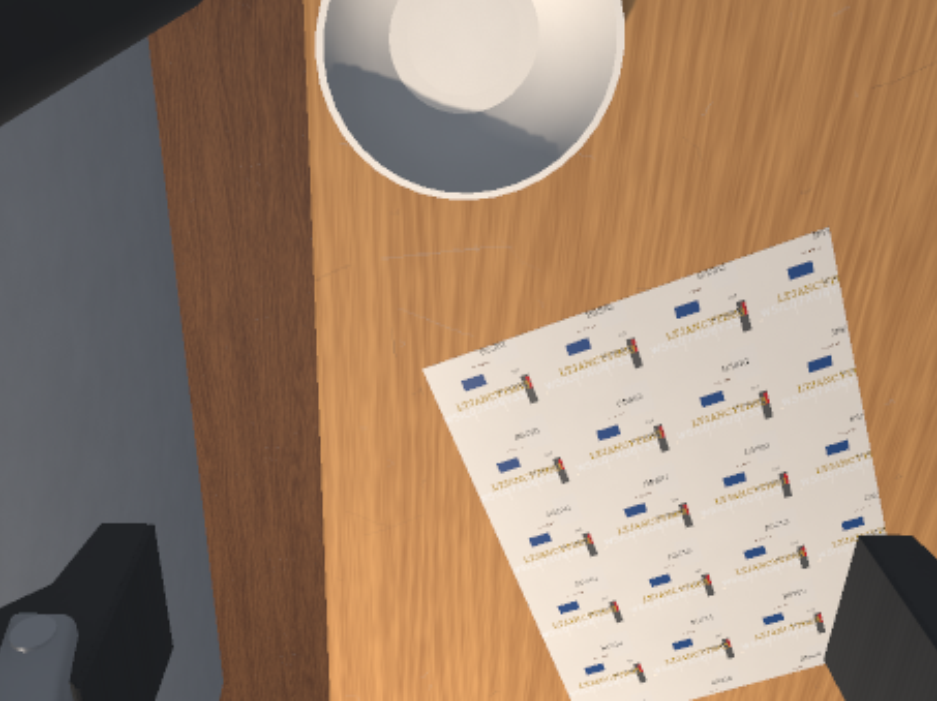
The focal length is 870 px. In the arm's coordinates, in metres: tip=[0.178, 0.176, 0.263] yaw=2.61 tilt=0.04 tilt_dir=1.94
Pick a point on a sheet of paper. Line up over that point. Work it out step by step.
Sheet of paper: at (677, 474)
Spot straight below the gripper: (427, 93)
Gap right in the image ~ 0.141 m
Gap up in the image ~ -0.212 m
Image right, in the arm's axes = (cos(yaw), sin(yaw)) = (cos(2.61), sin(2.61)) = (-0.862, 0.507)
Image up, in the arm's axes = (-sin(yaw), cos(yaw)) = (-0.507, -0.862)
Move = gap right * image right + gap up * image up = 0.141 * (-0.862, 0.507) + (-0.212) * (-0.507, -0.862) = (-0.014, 0.254) m
New position = tip + move = (0.178, 0.176) + (-0.014, 0.254) = (0.164, 0.430) m
Length of the move = sqrt((-0.014)**2 + 0.254**2) = 0.254 m
Already lined up (within 0.02 m)? 0.254 >= 0.02, so no
